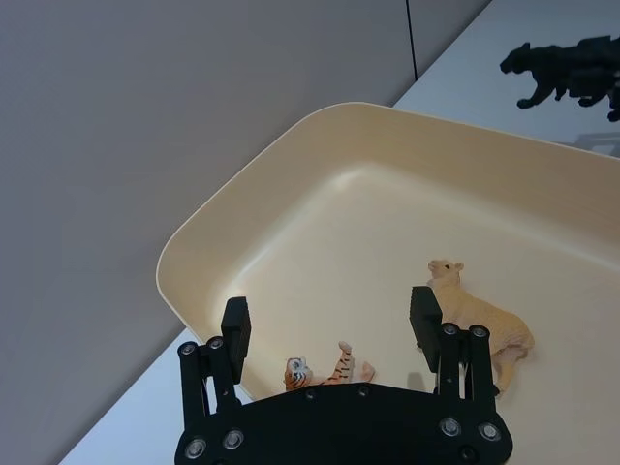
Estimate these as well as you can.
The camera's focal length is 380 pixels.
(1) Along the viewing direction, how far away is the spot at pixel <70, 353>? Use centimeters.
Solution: 27.7 centimeters
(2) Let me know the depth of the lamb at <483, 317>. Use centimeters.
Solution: 24.6 centimeters
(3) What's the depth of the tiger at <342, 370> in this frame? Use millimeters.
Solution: 276 millimeters
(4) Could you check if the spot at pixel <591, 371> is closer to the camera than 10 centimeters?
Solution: no
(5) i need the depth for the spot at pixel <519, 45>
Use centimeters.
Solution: 51.1 centimeters
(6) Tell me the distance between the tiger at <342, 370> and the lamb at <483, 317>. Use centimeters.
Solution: 10.5 centimeters
